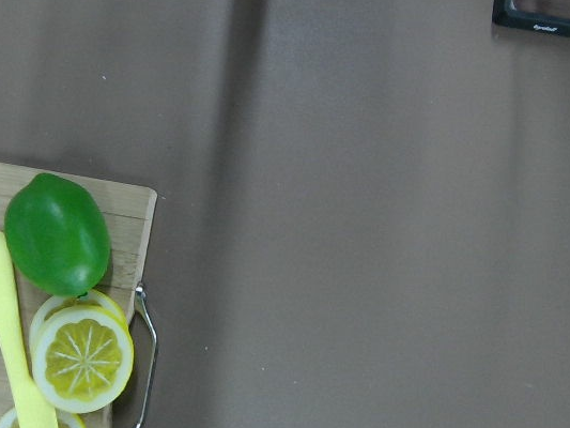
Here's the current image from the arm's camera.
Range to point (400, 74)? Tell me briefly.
I'd estimate 0.344 m.
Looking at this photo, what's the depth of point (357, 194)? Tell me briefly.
0.337 m or so.
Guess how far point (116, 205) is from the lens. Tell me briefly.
0.310 m, roughly.
